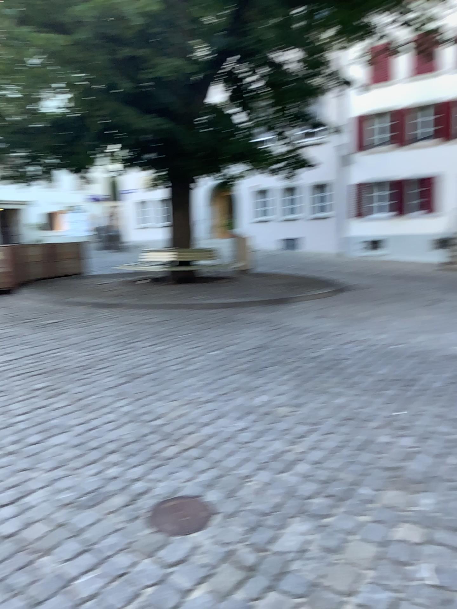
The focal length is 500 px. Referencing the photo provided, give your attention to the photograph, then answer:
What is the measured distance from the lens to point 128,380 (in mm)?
4289

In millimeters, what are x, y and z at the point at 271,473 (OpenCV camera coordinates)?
(233, 932, 2674)

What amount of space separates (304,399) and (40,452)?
1.87m

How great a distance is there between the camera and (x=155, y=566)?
1.95 m

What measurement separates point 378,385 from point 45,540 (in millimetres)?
2810

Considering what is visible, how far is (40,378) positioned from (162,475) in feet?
7.00

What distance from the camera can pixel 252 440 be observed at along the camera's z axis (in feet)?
10.1

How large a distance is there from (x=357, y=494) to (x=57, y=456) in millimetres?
1676

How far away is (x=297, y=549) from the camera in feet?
6.75

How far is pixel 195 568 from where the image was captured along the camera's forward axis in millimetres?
1936

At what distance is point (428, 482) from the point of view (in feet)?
8.27

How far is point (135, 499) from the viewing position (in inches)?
96.6

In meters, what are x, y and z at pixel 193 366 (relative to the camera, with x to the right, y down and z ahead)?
(-0.32, 0.64, 4.67)

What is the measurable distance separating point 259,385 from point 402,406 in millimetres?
1129

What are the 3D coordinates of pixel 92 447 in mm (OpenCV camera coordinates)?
(-809, 898, 3027)

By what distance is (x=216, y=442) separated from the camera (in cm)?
307

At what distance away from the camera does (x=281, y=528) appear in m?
2.20
